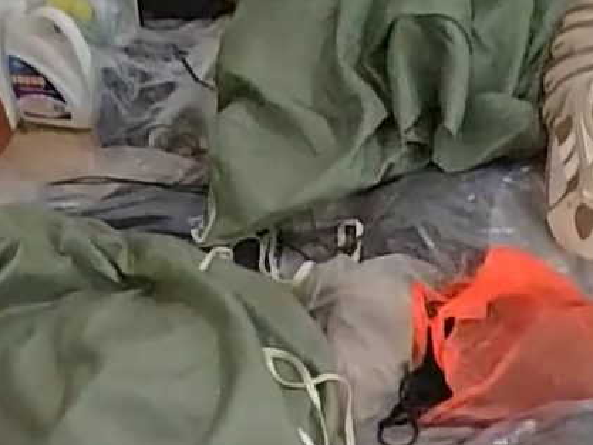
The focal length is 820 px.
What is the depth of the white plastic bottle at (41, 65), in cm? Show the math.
Endpoints: (42, 3), (57, 127)
True size ≈ 22.8 cm
Size in pixels = √((57 - 42)² + (127 - 3)²) = 125 px
Distance from the camera = focal length × true size / size in pixels = 820 × 22.8 / 125 = 149.6 cm
